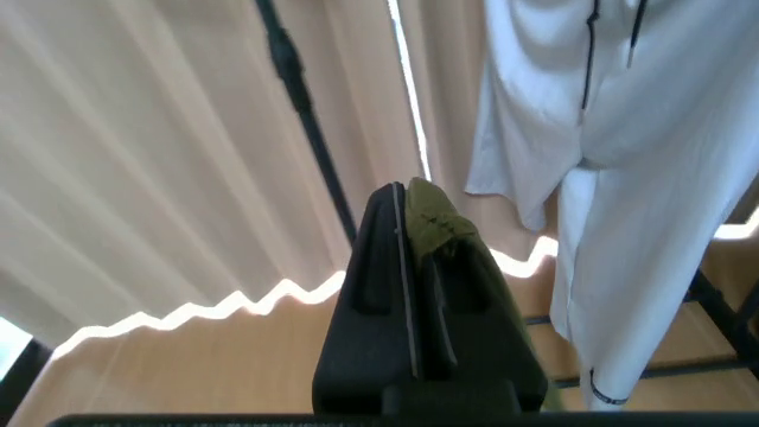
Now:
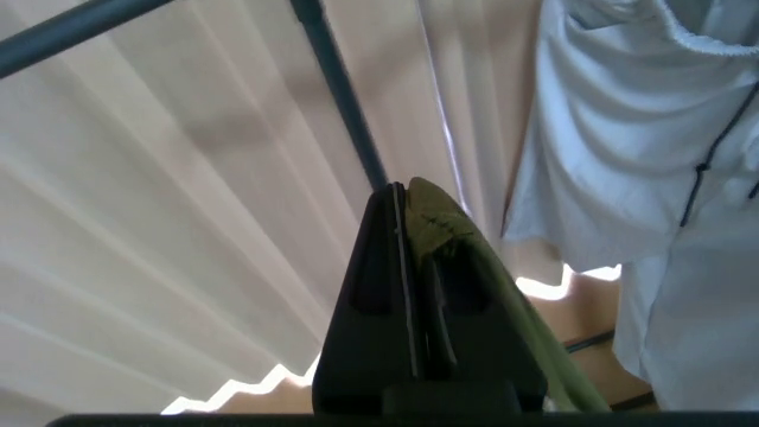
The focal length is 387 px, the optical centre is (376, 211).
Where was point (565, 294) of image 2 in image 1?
[533, 273]
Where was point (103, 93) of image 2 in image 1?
out of view
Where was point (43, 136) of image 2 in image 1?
out of view
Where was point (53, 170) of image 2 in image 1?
out of view
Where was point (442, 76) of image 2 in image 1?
out of view
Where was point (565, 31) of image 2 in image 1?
out of view
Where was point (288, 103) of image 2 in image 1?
out of view
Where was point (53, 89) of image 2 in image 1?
out of view
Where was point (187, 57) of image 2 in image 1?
out of view
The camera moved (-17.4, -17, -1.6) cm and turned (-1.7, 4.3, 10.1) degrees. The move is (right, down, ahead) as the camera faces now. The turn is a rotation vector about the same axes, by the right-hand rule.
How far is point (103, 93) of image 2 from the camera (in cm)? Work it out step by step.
Same point in image 1: out of view, so can't triangulate
Depth by eye ≈ 46.6 cm
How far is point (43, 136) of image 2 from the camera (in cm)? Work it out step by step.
Same point in image 1: out of view, so can't triangulate
Depth by eye ≈ 48.7 cm
